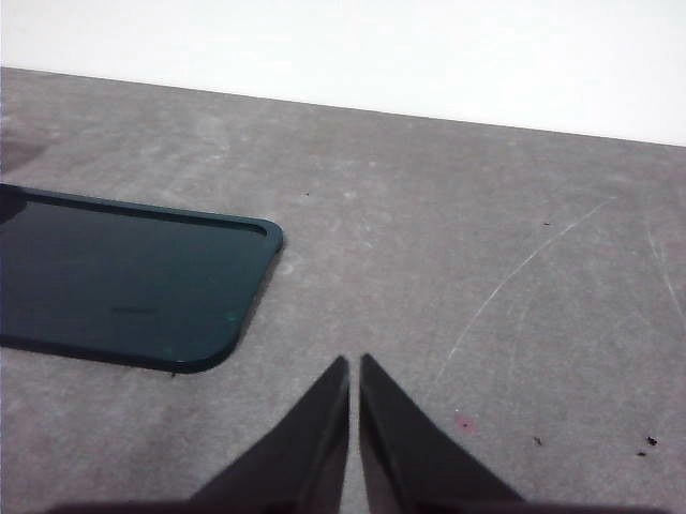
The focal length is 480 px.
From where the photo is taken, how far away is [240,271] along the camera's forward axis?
342mm

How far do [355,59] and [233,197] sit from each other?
1.060ft

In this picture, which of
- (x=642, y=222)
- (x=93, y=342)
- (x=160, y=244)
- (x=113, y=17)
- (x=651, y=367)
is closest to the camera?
(x=93, y=342)

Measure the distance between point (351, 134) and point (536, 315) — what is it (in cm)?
35.3

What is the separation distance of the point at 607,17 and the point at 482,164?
0.25 metres

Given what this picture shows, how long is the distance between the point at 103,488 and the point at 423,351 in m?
0.18

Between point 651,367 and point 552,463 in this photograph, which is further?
point 651,367

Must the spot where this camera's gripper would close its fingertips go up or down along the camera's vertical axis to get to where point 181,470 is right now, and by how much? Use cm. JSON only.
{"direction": "down", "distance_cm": 6.7}

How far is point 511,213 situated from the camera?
455 mm

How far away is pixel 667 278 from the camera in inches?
15.13

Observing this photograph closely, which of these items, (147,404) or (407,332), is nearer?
(147,404)

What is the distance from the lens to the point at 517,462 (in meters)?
0.24

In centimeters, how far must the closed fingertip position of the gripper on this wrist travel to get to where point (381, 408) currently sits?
3.1

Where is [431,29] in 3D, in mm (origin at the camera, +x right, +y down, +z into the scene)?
(102, -291, 623)

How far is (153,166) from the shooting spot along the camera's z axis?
476 millimetres

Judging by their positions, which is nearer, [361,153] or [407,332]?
[407,332]

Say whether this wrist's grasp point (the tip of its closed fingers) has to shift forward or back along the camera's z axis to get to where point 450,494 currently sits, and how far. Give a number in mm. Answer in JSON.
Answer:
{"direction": "back", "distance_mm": 56}

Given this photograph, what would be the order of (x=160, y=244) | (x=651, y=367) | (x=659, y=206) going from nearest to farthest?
(x=651, y=367)
(x=160, y=244)
(x=659, y=206)

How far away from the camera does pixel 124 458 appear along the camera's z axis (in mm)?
220

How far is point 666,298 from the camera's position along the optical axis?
361 mm

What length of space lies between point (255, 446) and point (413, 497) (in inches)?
1.10

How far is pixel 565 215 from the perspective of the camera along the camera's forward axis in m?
0.46

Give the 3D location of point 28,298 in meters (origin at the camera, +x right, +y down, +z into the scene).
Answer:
(-0.199, 0.026, 0.300)

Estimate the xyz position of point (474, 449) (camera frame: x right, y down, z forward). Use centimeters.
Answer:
(6.1, 9.6, 23.9)

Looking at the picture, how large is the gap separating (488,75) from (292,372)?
1.734 feet

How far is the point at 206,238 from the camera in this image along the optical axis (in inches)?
14.69

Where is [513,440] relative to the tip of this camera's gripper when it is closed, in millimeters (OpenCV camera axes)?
(81, 64, 122)
